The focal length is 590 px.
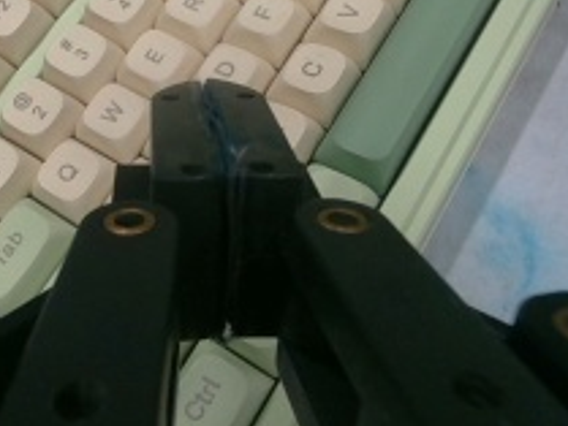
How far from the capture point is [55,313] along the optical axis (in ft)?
0.20

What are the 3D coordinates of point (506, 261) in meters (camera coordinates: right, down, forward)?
(0.052, 0.011, 0.156)

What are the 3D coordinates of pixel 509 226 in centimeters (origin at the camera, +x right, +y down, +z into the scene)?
(5.4, 0.3, 15.9)

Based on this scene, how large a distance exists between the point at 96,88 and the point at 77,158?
0.071ft

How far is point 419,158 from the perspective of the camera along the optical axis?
143mm

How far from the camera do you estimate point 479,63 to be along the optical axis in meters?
0.15

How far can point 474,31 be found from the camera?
15.2 cm

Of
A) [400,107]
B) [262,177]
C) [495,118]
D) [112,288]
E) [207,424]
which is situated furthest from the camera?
[495,118]

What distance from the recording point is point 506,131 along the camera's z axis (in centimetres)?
16.8

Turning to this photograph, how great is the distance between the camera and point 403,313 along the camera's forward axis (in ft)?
0.22

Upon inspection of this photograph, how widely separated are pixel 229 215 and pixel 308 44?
0.241ft

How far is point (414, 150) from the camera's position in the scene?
0.14 metres

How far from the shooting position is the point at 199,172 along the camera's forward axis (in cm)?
8.7

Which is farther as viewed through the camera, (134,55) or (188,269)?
(134,55)

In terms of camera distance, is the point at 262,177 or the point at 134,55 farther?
the point at 134,55

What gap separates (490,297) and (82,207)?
0.326 ft

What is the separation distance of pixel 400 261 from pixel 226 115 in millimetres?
42

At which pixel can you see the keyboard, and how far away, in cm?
(164,23), 15.2 cm
